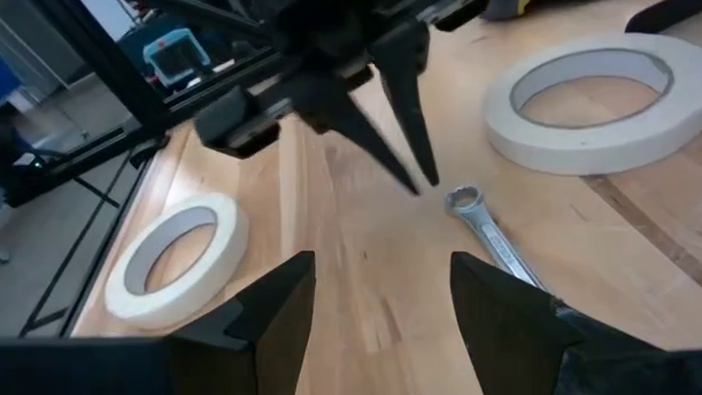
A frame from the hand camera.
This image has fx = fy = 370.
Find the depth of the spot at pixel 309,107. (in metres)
Roughly 0.192 metres.
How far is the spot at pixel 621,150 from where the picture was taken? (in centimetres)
Roughly 18.4 centimetres.
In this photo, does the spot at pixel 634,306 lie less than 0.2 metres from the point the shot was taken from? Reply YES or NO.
YES.
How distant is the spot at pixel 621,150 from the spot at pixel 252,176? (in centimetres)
Roughly 27.7 centimetres.
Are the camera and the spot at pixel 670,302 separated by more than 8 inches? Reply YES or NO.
NO.
